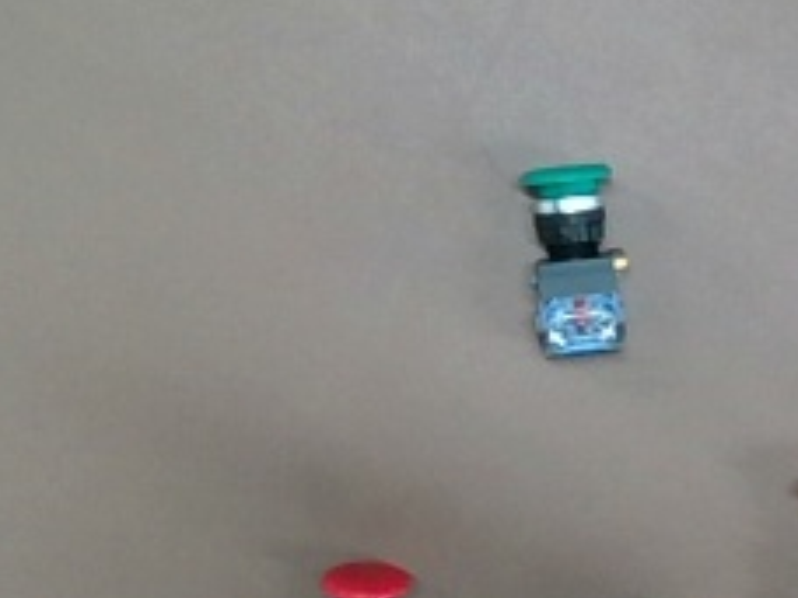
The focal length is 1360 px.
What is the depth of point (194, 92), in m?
0.58
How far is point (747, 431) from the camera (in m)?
0.59
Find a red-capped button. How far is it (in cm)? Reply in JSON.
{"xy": [365, 585], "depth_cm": 56.4}
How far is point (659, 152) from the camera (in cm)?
57.9
